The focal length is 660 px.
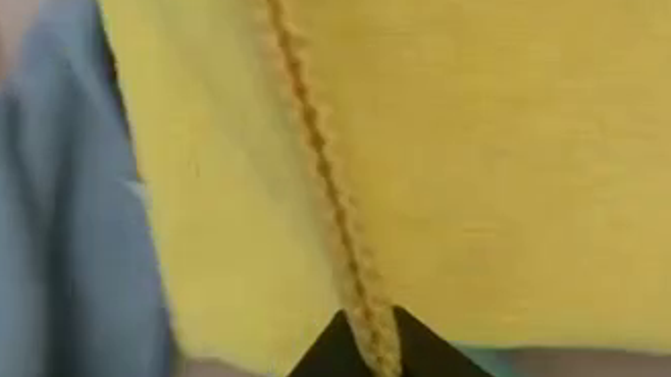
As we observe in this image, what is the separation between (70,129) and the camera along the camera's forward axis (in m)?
0.214

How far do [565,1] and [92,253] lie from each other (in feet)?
0.512

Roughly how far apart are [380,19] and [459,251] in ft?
0.190

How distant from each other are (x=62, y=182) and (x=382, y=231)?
118mm

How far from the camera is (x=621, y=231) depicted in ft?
0.475

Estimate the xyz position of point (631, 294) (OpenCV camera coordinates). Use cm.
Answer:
(6.3, 2.3, 14.2)

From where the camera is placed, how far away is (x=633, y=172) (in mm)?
146

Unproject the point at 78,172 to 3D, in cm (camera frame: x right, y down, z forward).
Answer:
(-8.5, -0.5, 21.3)

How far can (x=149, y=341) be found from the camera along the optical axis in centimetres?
20.4

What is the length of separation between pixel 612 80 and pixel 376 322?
0.289 ft

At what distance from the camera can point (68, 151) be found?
213 millimetres

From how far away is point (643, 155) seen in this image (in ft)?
0.481

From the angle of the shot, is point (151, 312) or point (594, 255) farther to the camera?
point (151, 312)

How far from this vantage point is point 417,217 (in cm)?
15.3

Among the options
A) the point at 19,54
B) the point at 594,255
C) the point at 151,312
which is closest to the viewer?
the point at 594,255

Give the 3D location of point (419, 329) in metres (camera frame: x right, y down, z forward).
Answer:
(0.012, 0.020, 0.095)

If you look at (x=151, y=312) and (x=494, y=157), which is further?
(x=151, y=312)

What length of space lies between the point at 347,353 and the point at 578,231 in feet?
0.267

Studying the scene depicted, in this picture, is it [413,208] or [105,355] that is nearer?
[413,208]

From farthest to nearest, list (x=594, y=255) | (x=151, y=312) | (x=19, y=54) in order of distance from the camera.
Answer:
(x=19, y=54)
(x=151, y=312)
(x=594, y=255)

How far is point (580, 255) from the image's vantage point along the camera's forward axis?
146 mm

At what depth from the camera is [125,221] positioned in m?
0.208

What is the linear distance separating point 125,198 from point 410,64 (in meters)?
0.104
